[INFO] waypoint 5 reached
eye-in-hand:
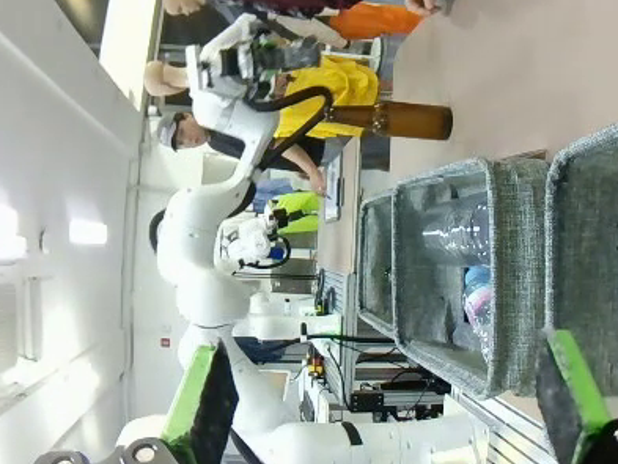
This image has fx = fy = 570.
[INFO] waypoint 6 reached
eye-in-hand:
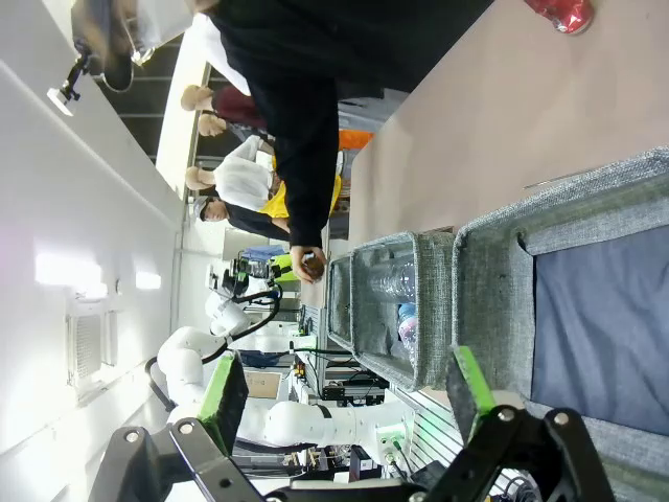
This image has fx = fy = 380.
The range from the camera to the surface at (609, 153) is 0.27 m.
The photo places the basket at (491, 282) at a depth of 0.41 m.
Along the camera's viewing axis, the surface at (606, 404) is 0.25 m out.
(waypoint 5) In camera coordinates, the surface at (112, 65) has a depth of 5.50 m.
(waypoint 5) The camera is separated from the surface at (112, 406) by 4.94 m.
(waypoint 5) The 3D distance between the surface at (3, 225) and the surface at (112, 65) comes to 3.13 m.
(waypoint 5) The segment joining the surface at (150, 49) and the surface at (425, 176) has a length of 5.57 m.
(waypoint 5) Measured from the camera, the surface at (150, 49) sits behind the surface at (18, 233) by 2.50 m.
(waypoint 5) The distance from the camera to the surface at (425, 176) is 0.62 m.
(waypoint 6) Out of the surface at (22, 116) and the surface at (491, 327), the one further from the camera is the surface at (22, 116).
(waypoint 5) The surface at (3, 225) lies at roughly 2.87 m from the camera.
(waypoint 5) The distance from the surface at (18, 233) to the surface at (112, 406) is 2.47 m.
